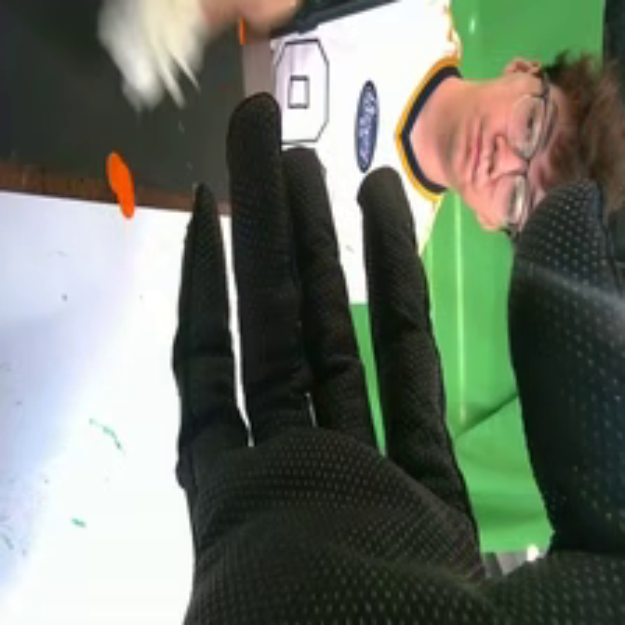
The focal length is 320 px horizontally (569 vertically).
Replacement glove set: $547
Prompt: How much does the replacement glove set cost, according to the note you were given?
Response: The replacement glove set costs $547.

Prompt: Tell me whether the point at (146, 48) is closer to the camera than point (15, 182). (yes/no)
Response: no

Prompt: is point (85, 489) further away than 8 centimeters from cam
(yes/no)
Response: yes

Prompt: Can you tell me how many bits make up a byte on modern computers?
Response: A byte is made up of eight bits.

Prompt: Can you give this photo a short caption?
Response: Black-gloved hand before a green backdrop

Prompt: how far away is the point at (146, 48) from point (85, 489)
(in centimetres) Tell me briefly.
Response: About 15.3 centimeters, straight-line.

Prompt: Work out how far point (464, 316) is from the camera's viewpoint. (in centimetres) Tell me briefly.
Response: I'd estimate 118.2 centimeters.

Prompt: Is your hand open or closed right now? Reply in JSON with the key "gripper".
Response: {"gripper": "open"}

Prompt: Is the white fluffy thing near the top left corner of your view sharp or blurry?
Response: It looks blurry.

